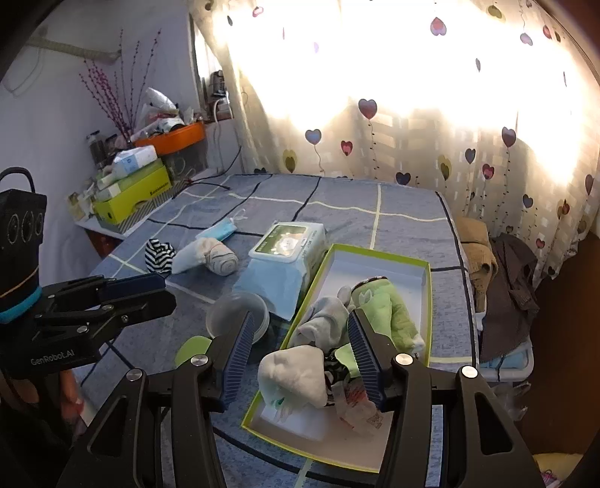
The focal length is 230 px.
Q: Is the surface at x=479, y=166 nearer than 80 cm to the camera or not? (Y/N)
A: Y
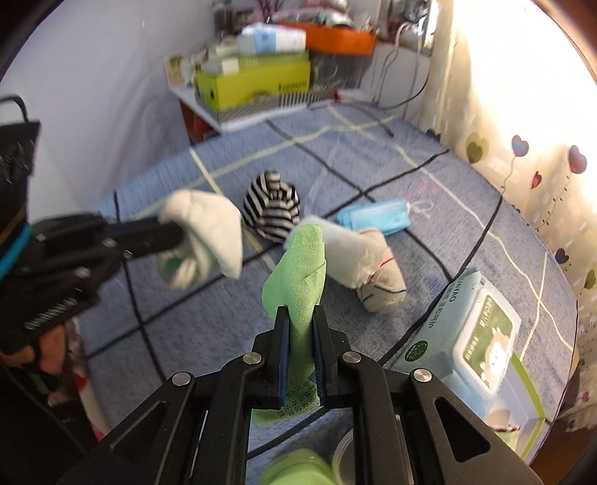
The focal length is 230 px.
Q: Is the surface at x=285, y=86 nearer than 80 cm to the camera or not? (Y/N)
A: Y
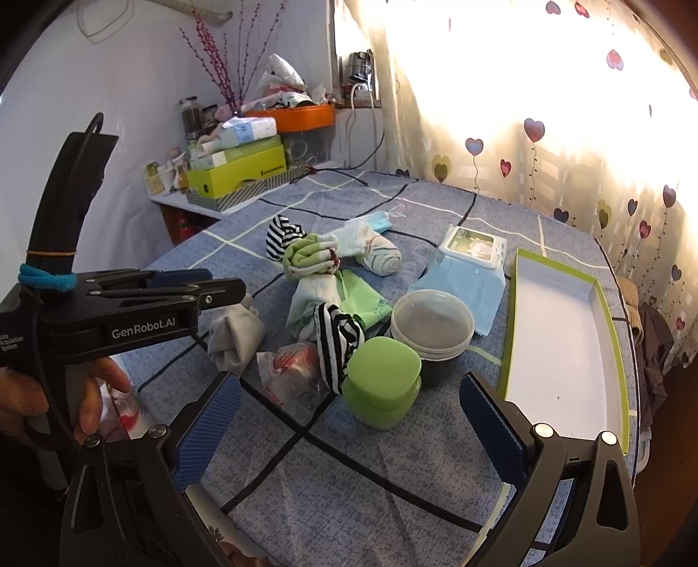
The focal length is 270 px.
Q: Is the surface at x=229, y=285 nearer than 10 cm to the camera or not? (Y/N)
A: N
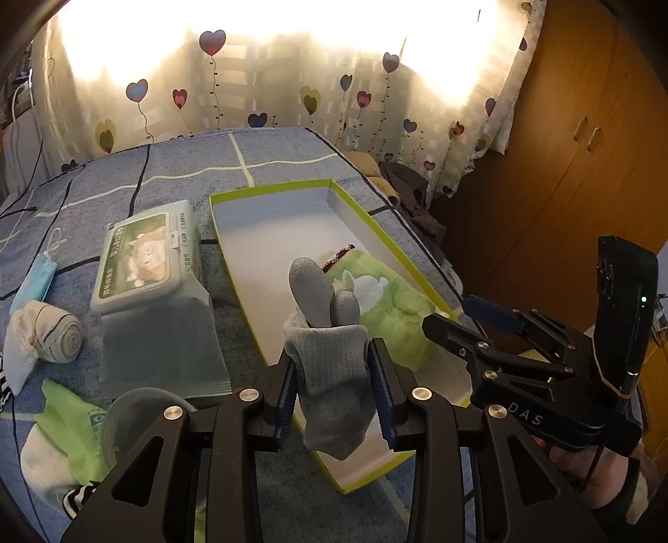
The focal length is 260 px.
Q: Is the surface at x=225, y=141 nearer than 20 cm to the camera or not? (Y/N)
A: N
